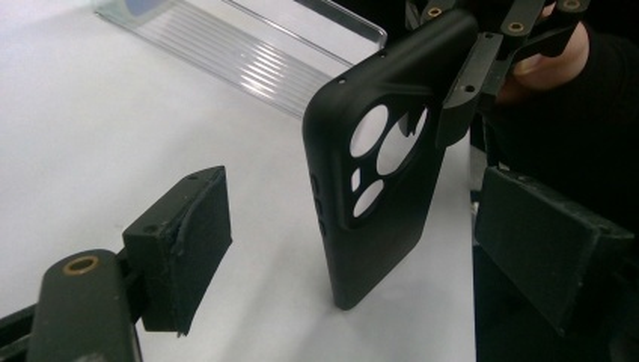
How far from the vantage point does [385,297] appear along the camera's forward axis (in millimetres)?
231

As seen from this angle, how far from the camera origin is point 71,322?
0.051 m

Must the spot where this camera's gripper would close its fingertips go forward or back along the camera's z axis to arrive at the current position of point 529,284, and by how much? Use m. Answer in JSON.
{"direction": "back", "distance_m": 0.029}

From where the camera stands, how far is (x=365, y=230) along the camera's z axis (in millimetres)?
163

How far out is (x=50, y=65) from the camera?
0.245m

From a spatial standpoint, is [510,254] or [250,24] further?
[250,24]

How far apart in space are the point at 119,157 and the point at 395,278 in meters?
0.213

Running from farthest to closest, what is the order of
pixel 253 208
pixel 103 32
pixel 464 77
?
pixel 103 32, pixel 253 208, pixel 464 77

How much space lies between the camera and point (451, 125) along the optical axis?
4.35 inches

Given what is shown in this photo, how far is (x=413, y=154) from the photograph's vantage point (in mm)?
157

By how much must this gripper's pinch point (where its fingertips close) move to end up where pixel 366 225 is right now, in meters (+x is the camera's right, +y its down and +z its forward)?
(0.014, 0.020, 0.051)

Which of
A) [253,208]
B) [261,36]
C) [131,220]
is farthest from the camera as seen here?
[261,36]

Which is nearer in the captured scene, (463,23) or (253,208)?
(463,23)

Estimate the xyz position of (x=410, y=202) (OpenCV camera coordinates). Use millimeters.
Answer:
(51, 12, 184)

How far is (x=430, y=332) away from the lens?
0.745 feet

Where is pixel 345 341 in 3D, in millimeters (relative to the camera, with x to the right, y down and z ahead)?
(16, 99, 202)

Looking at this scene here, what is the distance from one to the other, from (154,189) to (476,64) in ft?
0.654

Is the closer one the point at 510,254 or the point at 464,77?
the point at 510,254

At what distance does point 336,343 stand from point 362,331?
0.020 m

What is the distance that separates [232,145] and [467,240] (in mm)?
224

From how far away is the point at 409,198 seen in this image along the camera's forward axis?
0.179 m

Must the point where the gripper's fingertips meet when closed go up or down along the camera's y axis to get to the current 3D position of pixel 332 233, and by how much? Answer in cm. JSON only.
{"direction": "down", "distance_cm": 2.2}

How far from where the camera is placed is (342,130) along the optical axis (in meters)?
0.112

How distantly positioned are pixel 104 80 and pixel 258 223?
169mm

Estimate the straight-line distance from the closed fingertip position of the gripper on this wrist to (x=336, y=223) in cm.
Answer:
3.8

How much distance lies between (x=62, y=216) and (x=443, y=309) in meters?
0.258

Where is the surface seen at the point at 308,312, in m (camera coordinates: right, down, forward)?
(-0.007, 0.082, 0.204)
